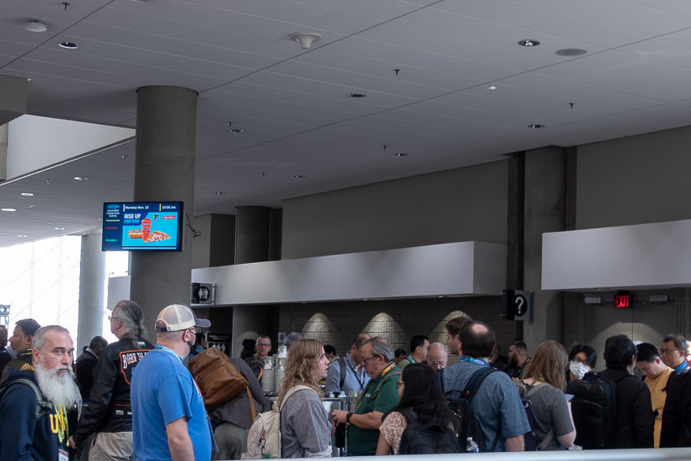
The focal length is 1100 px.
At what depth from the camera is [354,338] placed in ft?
62.4

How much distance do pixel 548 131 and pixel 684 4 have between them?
5.35 meters

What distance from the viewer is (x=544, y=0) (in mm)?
9235

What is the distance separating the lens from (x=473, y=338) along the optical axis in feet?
20.8

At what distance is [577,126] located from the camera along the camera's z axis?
14.2m

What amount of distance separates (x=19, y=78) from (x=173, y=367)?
8.01 m

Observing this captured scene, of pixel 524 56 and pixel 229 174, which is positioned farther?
pixel 229 174

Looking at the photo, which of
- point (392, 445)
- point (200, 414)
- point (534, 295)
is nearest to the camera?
point (200, 414)

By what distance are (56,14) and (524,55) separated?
4506 mm

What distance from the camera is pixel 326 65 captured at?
37.4 ft

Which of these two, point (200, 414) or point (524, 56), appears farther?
point (524, 56)

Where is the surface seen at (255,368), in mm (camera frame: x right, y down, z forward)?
(-934, 1426, 11203)

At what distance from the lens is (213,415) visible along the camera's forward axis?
6.87 metres

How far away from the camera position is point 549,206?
1566cm

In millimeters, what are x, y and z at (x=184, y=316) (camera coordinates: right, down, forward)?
(-748, 402, 5039)

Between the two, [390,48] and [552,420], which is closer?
[552,420]

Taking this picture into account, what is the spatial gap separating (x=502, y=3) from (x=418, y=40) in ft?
4.31

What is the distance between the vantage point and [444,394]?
587 cm

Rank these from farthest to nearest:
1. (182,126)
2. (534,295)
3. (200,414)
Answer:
(534,295) > (182,126) > (200,414)

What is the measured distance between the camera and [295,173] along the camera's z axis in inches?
732

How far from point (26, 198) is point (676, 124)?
41.7ft

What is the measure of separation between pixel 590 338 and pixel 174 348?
1097 cm

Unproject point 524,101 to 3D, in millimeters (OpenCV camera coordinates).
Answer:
(2069, -1486, 12929)
